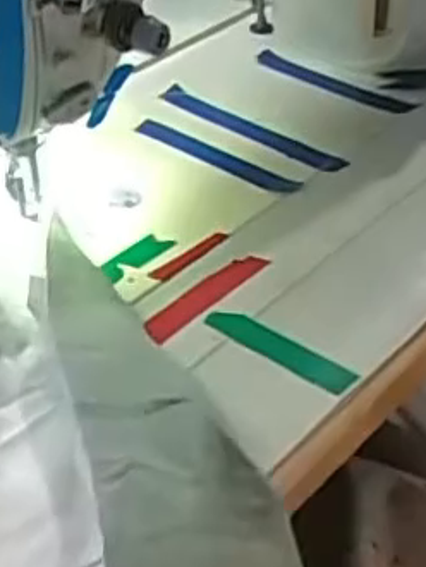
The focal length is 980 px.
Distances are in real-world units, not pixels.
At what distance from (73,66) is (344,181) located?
0.624 ft

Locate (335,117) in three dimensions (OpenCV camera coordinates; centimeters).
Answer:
(7.9, -10.7, 63.3)

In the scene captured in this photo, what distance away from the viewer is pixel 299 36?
76.6 centimetres

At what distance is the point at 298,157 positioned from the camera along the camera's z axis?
60.1cm

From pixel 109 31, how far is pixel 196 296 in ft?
0.447

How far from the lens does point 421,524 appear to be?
0.598 meters

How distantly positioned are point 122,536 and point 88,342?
0.346 feet

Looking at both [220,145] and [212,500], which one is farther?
[220,145]

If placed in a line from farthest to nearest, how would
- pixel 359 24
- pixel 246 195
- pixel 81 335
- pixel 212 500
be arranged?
pixel 359 24
pixel 246 195
pixel 81 335
pixel 212 500

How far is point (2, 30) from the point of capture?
436mm

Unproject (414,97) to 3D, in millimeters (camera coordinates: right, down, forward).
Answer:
(134, -124, 654)

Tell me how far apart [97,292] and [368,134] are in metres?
0.233

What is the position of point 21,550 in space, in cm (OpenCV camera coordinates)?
(-7.4, 10.3, 38.1)

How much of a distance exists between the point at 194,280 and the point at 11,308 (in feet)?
0.310

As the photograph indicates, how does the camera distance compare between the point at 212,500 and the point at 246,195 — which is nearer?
the point at 212,500

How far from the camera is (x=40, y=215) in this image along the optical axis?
21.38 inches

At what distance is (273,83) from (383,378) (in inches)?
11.02

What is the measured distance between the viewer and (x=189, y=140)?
2.034 ft

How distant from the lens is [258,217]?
553mm

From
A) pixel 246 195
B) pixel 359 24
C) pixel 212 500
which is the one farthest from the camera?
pixel 359 24

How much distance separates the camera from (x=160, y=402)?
0.406 m

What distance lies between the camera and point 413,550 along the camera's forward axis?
0.586m

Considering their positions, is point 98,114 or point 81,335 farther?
point 98,114
